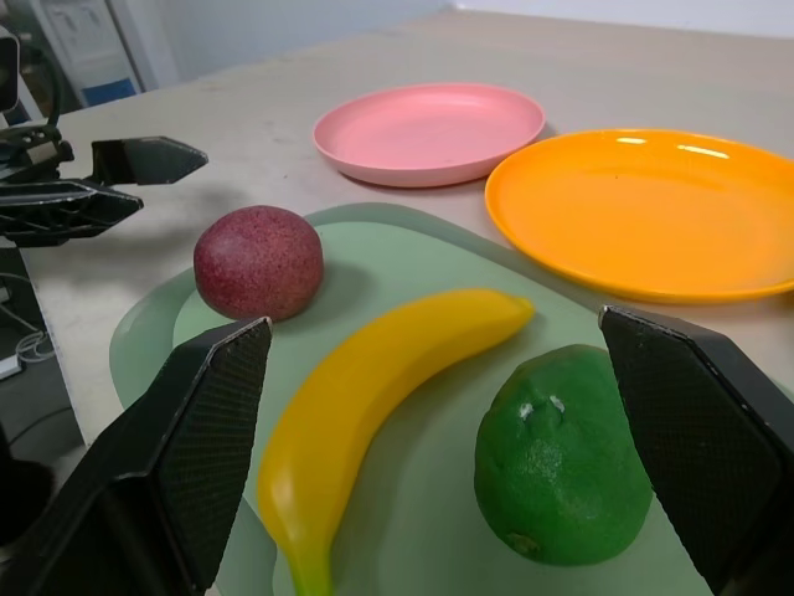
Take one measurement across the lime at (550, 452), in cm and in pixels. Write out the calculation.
Real span ≈ 6.0 cm
Edges: (521, 364), (587, 564)
Apparent span = √((587 - 521)² + (564 - 364)²) = 211 px
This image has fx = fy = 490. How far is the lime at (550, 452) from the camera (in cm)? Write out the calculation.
Distance = focal length · real span / apparent span = 490 · 6.0 / 211 = 13.9 cm
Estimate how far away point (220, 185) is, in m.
0.417
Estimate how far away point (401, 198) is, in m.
0.357
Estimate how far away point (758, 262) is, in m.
0.252
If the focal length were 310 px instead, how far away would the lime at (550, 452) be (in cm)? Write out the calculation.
Distance = focal length · real span / apparent span = 310 · 6.0 / 211 = 8.8 cm
